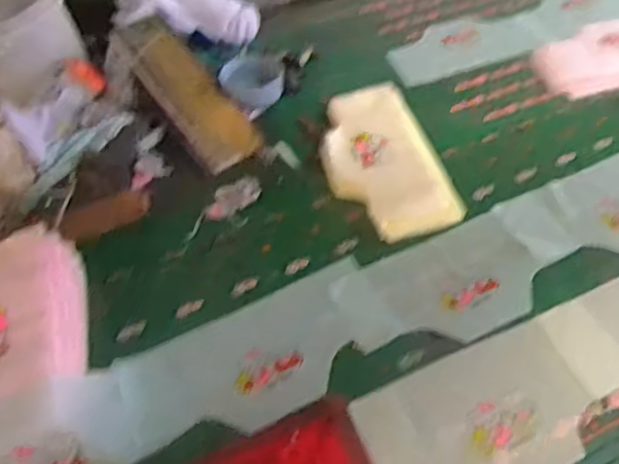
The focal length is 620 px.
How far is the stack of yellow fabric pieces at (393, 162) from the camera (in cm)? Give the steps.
Edge pixels: (341, 94), (418, 236)
Real size ~ 25.8 cm
Size in the image = sqrt((418 - 341)**2 + (236 - 94)**2) = 162 px
Distance from the camera = focal length * real size / size in the image = 620 * 25.8 / 162 = 98.7 cm
